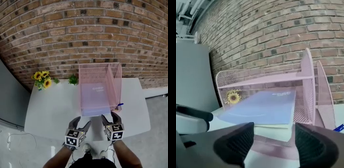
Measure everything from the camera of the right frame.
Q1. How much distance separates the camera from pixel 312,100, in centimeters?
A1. 9.5 centimeters

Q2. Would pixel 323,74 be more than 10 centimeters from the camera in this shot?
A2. yes

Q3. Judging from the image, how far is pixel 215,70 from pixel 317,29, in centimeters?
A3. 112.8 centimeters

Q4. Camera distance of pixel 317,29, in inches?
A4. 12.1 inches

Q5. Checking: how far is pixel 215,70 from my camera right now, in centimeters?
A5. 90.6 centimeters

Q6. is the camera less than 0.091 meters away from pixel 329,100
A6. no

